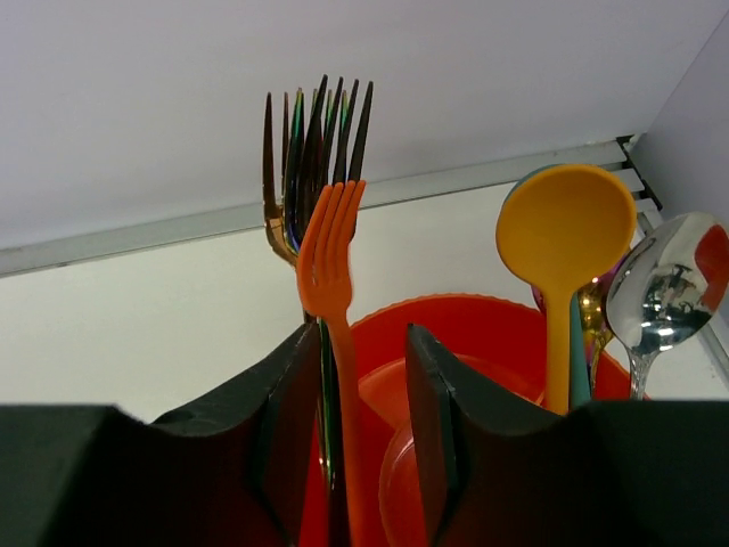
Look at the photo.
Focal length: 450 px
From where the picture was taken, the orange-yellow spoon at (566, 234) is about 0.135 m away.
Depth-wise, of the orange fork at (332, 262) and the spot at (484, 327), the nearer is the orange fork at (332, 262).
The silver spoon at (666, 286) appears at a camera distance of 0.133 m.
Seen from the camera, of the spot at (572, 288) and the holder at (478, 331) the further one is the holder at (478, 331).
Weighing the spot at (639, 344) against the spot at (398, 40) for camera distance, the nearer is the spot at (639, 344).
Comparing the spot at (538, 132) with the spot at (685, 293), the object at greater depth is the spot at (538, 132).
The camera's distance to the spot at (608, 161) comes out to 0.350 m.
Going straight from the holder at (478, 331) to the spot at (398, 40) covers 0.166 m.
